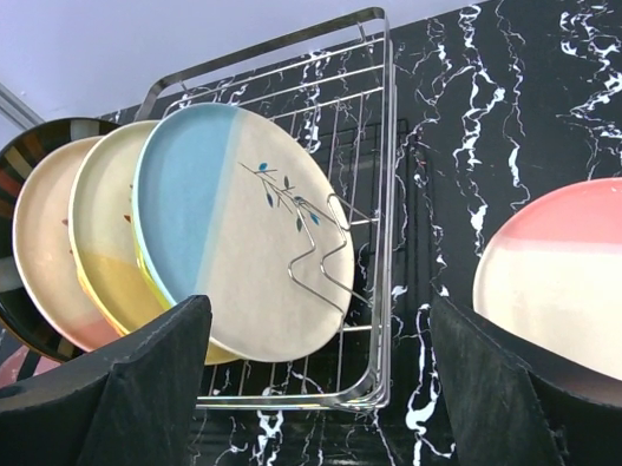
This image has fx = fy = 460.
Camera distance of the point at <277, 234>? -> 15 in
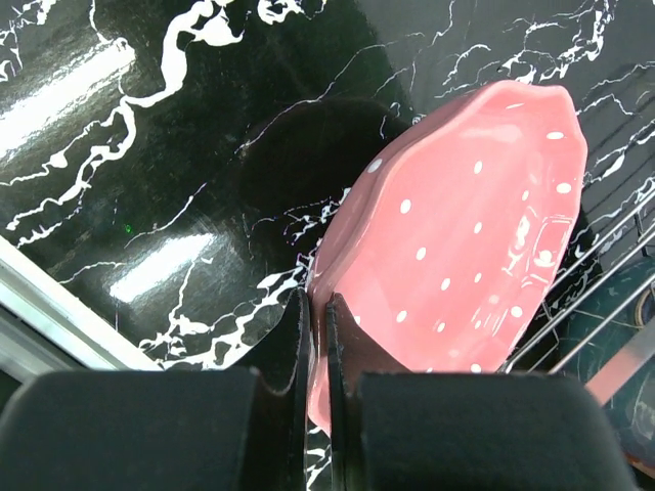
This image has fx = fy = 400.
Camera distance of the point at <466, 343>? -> 10 in
